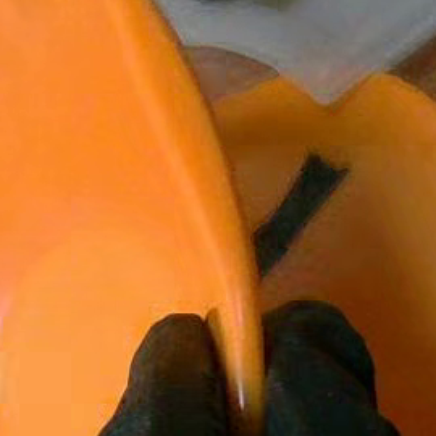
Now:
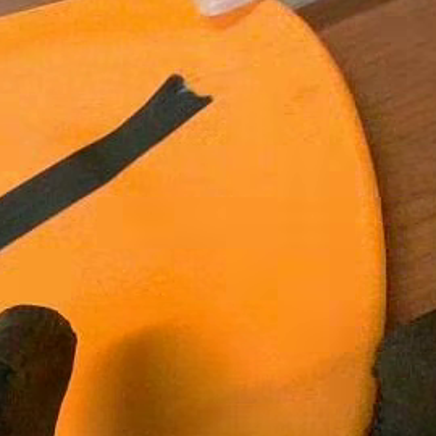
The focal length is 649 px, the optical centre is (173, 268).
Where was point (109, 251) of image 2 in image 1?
hidden
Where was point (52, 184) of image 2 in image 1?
hidden
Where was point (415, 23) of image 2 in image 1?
out of view
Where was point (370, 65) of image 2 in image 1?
out of view
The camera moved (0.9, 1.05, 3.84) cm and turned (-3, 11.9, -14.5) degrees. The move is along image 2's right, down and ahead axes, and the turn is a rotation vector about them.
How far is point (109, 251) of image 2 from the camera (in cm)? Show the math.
Match in image 1: hidden, so can't triangulate
Estimated depth ≈ 14.0 cm
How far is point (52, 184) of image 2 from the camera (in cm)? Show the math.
Match in image 1: hidden, so can't triangulate
Estimated depth ≈ 15.9 cm
